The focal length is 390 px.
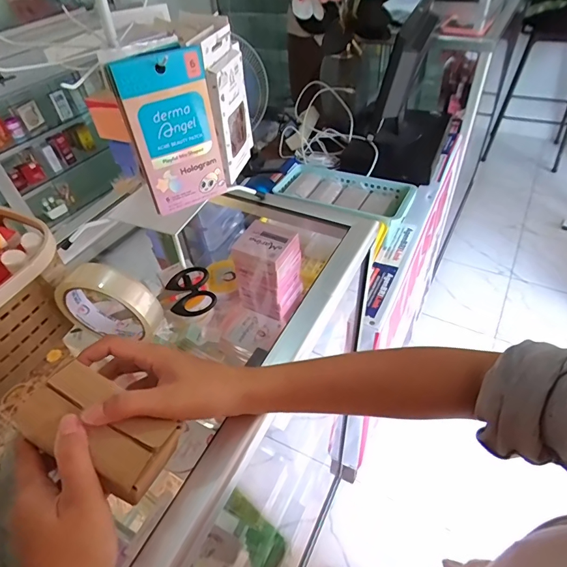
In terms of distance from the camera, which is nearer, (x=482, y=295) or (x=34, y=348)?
(x=34, y=348)

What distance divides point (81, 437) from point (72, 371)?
0.05 metres

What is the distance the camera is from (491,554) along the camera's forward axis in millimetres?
1083

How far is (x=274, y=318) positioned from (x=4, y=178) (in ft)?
4.74

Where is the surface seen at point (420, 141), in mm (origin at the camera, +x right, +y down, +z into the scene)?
(367, -381, 1059)

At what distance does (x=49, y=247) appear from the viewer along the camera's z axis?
37.0 cm

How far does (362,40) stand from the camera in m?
1.08

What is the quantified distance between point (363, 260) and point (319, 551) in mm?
1003

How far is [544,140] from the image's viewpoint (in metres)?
2.18

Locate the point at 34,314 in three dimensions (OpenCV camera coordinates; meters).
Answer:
(-0.235, 0.029, 0.371)

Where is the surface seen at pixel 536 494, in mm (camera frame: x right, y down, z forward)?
(691, 575, 1074)

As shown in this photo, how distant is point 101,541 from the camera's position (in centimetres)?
24.6

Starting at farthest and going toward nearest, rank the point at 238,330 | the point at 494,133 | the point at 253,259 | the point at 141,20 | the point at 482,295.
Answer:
the point at 494,133, the point at 482,295, the point at 238,330, the point at 253,259, the point at 141,20

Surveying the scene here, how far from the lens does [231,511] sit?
1177 millimetres

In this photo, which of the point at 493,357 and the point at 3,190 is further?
the point at 3,190

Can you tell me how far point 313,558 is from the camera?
1.13 metres

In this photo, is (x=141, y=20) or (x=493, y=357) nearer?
(x=493, y=357)

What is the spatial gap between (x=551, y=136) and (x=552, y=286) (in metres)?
1.00

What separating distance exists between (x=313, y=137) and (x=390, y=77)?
312mm

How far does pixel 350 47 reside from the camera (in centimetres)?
109.0

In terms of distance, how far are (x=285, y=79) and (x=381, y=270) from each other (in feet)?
7.12

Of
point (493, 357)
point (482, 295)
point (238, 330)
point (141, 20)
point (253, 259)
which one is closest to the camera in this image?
point (493, 357)

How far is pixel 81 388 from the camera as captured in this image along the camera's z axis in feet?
0.93
